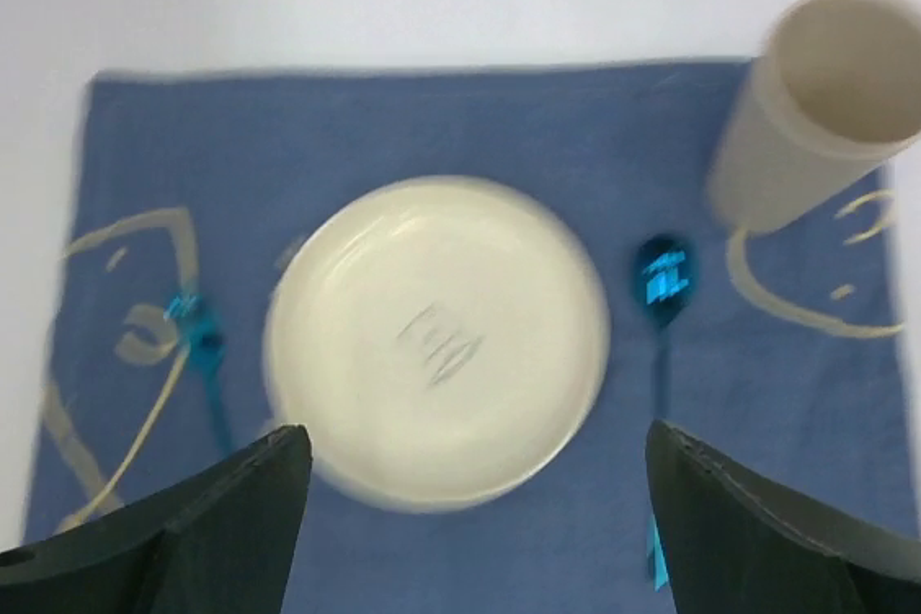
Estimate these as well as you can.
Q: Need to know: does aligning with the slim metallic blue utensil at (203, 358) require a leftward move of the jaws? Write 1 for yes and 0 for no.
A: 1
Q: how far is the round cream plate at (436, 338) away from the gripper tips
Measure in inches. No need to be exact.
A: approximately 10 inches
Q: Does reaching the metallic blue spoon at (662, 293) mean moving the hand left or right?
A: right
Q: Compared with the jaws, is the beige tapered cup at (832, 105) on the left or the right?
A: right
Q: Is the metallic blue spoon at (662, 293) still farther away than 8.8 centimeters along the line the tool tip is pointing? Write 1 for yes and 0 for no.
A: 1
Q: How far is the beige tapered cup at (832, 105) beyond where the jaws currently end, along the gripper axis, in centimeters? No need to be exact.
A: approximately 25 centimeters
